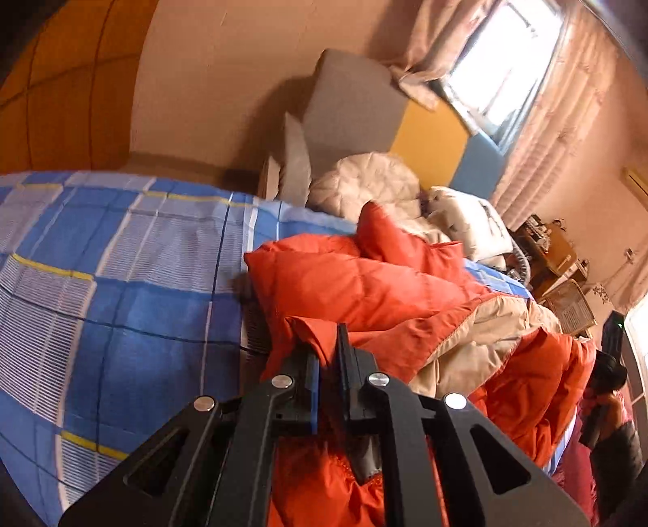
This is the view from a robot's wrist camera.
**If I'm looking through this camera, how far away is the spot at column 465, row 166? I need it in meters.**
1.051 m.

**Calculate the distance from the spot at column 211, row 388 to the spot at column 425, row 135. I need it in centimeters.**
116.2 cm

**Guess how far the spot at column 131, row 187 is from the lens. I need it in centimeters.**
The camera is 26.9 cm from the spot at column 131, row 187.

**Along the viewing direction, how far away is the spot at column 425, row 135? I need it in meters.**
0.927 m from the camera.

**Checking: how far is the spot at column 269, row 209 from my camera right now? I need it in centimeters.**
Roughly 35.1 cm from the viewpoint.

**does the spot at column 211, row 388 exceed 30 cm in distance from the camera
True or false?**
false

